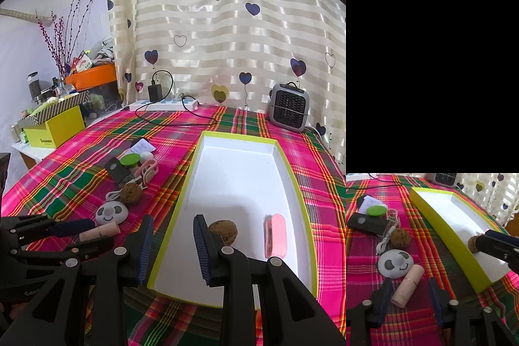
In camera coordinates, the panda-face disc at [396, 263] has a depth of 5 inches.
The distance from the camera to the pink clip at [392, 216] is 7 inches.
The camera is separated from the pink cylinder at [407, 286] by 4 inches.
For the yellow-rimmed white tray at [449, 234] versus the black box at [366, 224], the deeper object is the yellow-rimmed white tray.
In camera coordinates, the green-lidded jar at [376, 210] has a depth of 6 inches.
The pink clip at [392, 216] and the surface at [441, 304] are 7 inches apart.
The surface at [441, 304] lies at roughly 3 inches from the camera.
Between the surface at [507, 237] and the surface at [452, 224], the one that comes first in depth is the surface at [507, 237].
